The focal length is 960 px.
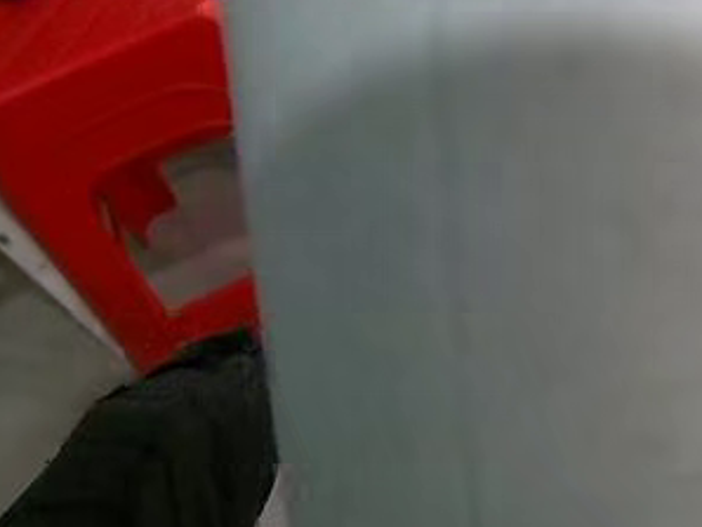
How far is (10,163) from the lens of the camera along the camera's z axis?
33.88 inches

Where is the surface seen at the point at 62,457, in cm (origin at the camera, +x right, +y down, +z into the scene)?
(-2.4, 1.7, 8.6)

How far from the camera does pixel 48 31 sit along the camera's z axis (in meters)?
0.84

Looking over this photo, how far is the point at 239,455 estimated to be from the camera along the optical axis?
92mm

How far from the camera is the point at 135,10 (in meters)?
0.82

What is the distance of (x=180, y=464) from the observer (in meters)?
0.08

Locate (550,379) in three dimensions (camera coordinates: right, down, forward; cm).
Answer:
(1.3, 0.8, 6.1)

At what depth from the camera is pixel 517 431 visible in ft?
0.20

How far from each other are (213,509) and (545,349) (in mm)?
38

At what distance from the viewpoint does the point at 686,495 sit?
0.06m

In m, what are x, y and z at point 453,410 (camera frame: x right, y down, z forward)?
(0.007, 0.010, 0.063)

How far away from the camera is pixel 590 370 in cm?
6.1

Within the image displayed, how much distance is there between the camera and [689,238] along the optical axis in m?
0.06
